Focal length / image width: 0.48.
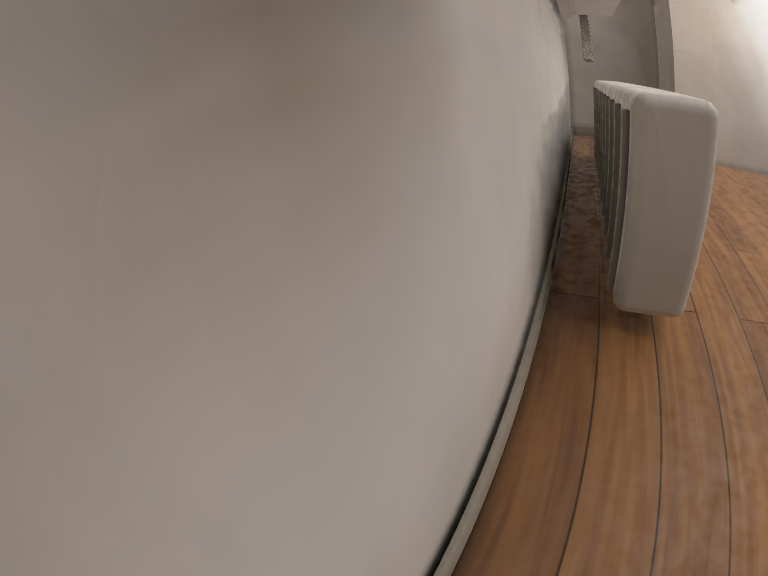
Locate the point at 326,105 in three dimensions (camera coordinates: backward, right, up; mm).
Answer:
(-112, -19, 61)

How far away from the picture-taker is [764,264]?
2.581 ft

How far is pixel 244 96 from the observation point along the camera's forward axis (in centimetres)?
8.3

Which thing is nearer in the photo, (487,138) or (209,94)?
(209,94)

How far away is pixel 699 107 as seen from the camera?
1.370ft

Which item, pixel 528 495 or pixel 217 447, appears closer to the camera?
pixel 217 447

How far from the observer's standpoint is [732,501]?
0.325 m

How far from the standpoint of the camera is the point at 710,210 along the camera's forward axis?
1184 millimetres

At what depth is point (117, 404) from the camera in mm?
64

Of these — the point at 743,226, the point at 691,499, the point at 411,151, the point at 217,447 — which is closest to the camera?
the point at 217,447

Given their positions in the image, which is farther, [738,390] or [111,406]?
[738,390]

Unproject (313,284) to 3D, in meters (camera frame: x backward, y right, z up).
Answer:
(-0.120, -0.023, 0.001)

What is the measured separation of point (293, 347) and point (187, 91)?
81 mm

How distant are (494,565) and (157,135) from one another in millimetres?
558

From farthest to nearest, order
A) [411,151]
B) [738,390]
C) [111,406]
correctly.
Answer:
1. [738,390]
2. [411,151]
3. [111,406]

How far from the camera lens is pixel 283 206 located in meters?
0.103

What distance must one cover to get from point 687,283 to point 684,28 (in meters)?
2.255

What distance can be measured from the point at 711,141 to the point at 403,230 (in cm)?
66.8

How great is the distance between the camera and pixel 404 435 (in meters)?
0.208

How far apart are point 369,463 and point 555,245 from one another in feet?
3.126

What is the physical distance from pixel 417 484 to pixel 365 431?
0.117m

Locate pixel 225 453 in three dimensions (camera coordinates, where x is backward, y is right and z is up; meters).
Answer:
(-0.093, -0.046, -0.048)

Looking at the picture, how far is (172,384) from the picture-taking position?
3.03 inches
